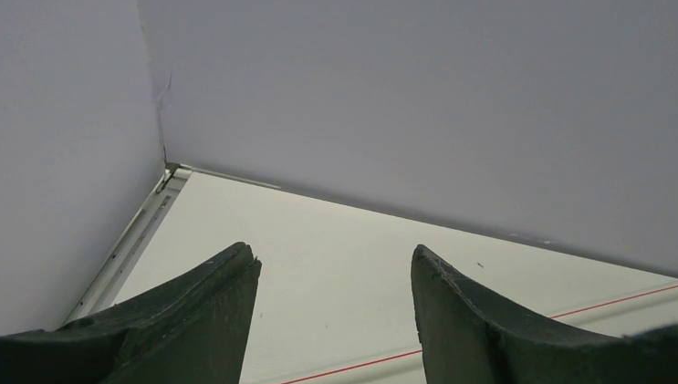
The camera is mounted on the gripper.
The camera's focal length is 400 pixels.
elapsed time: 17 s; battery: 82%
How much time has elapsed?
17 s
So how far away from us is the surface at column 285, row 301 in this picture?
0.557 metres
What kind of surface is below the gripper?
A flat white surface
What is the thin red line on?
The red line is on the white surface.
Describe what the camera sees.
Two dark gripper fingers reach in from the bottom of the view over a flat white surface with nothing sitting on it. A thin red line runs across the surface near the bottom. Plain grey walls or panels stand along the left and far sides.
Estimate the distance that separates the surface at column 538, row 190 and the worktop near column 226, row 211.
0.516 metres
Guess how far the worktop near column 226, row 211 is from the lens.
0.658 metres
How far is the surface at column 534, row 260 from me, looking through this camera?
0.689 metres
